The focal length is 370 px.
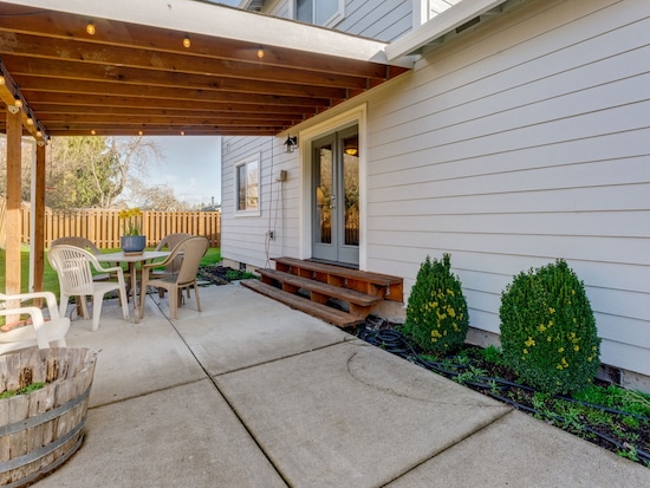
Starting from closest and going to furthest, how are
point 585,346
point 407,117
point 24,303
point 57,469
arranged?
point 57,469 → point 585,346 → point 407,117 → point 24,303

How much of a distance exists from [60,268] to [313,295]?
2.87 metres

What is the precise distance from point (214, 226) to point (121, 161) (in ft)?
24.9

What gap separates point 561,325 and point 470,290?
1.15m

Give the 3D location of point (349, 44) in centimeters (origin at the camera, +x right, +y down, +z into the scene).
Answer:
(24, -197, 357)

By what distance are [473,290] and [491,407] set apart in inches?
50.9

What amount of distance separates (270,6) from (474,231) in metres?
6.84

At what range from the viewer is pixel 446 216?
365 cm

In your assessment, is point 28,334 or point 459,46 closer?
point 28,334

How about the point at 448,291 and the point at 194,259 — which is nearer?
the point at 448,291

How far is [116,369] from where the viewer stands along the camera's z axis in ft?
9.79

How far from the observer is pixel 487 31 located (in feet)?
10.6

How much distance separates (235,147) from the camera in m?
8.91

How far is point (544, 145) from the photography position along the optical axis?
9.31 ft

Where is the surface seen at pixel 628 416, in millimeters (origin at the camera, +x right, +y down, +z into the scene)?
(1827, 1037, 2182)

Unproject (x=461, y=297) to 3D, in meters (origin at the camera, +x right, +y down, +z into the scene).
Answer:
(1.21, 0.47, 3.23)

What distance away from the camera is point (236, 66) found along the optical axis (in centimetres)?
376

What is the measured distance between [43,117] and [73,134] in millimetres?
824

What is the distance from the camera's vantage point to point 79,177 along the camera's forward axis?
16.4 m

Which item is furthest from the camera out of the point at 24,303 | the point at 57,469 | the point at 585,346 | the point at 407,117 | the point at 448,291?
the point at 24,303

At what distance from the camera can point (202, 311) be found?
4.77m

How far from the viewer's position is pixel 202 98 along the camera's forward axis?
4549mm

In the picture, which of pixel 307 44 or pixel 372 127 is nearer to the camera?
pixel 307 44
